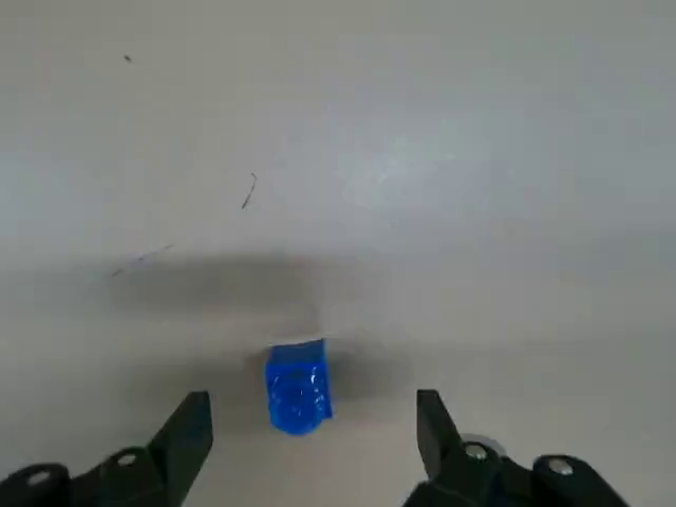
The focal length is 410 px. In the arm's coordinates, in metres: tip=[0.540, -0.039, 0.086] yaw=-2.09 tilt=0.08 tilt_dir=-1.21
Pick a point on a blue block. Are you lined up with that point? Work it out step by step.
Blue block: pixel (297, 387)
Going straight down, the gripper lands at: (317, 362)
Gap right in the picture ≈ -0.010 m
Gap up in the picture ≈ -0.008 m
Picture right, in the arm's axes = (cos(yaw), sin(yaw)) = (cos(-2.09), sin(-2.09)) = (-0.496, -0.868)
Picture up, in the arm's axes = (-sin(yaw), cos(yaw)) = (0.868, -0.496)
Move = gap right × picture right + gap up × picture up = -0.010 × (-0.496, -0.868) + (-0.008) × (0.868, -0.496) = (-0.002, 0.013) m
Target = tip + move = (0.540, -0.039) + (-0.002, 0.013) = (0.538, -0.026) m
Length of the move = √((-0.002)² + 0.013²) = 0.013 m
Lined up (within 0.02 m)? 0.013 < 0.02, so yes
